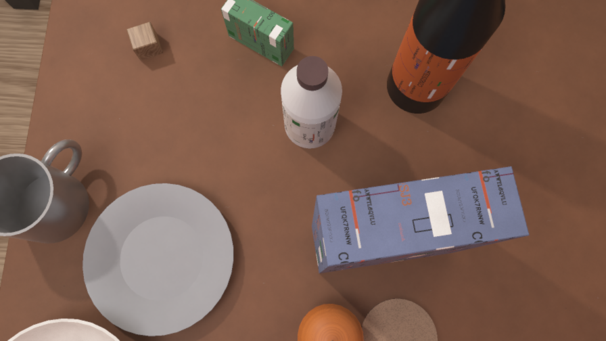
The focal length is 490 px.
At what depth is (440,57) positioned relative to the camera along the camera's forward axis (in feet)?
1.536

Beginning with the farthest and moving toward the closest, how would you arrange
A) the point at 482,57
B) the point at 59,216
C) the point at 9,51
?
the point at 9,51 → the point at 482,57 → the point at 59,216

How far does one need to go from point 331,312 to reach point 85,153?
0.354m

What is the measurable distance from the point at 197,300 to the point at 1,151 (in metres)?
1.327

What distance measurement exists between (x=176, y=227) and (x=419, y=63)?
1.082 ft

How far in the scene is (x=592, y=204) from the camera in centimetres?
58.8

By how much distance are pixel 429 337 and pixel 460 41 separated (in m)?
0.323

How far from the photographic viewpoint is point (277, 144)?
60.5 centimetres

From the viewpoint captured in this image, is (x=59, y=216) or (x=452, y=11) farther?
(x=59, y=216)

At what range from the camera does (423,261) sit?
0.572m

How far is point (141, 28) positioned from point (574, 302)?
609mm

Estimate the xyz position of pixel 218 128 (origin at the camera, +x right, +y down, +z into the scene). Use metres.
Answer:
(-0.105, -0.052, 0.609)

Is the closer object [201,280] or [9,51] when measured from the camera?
[201,280]

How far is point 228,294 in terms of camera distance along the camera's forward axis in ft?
1.847

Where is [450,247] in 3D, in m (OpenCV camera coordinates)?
(0.113, 0.059, 0.375)

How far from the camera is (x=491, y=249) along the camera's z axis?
0.576 metres

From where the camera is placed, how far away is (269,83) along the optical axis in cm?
62.3

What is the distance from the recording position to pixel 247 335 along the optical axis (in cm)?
55.3

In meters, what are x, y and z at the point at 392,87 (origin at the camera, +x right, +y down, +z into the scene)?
(0.109, -0.101, 0.596)

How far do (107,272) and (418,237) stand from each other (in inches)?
14.44

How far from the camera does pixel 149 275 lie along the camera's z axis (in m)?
0.564

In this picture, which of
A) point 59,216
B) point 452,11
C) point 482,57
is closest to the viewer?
point 452,11

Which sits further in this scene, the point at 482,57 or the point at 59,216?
the point at 482,57
